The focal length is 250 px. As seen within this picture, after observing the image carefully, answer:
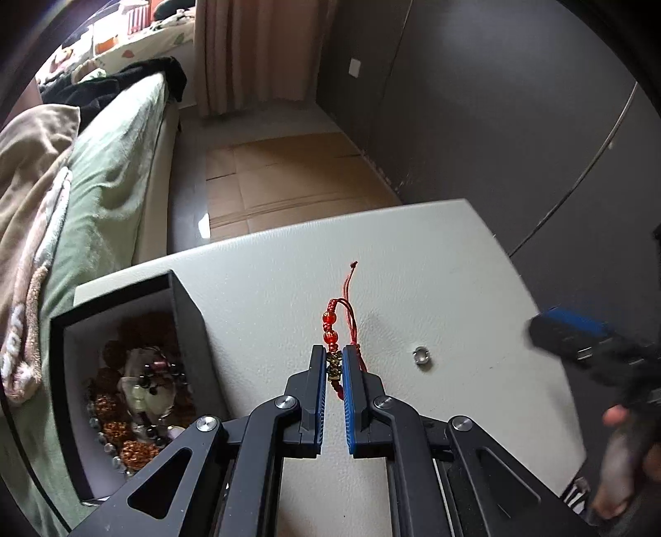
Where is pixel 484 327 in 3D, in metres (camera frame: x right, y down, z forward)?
(0.133, 0.035, 0.192)

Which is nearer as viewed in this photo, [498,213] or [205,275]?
[205,275]

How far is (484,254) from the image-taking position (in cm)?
23.0

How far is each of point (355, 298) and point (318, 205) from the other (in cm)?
71.5

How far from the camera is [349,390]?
8.7cm

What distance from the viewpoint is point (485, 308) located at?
0.201 m

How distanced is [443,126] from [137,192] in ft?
2.666

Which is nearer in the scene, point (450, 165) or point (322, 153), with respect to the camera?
point (450, 165)

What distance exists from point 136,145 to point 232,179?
49.7 centimetres

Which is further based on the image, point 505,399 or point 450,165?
point 450,165

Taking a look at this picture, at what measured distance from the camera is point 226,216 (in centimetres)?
76.8

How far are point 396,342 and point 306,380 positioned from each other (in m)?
0.101

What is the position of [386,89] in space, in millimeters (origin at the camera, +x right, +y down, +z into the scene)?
(204, -748, 734)

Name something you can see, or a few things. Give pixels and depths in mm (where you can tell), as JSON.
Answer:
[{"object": "open black jewelry box", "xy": [124, 372], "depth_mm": 104}, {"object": "white table", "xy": [413, 264], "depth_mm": 212}, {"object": "small silver ring", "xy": [420, 355]}, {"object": "dark wall", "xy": [496, 103], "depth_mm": 402}, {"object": "red cord bracelet", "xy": [336, 326]}]

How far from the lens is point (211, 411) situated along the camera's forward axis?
0.103m

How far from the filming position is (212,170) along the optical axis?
874mm

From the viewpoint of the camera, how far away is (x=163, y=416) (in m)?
0.103

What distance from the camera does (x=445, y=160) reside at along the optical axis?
2.115 feet
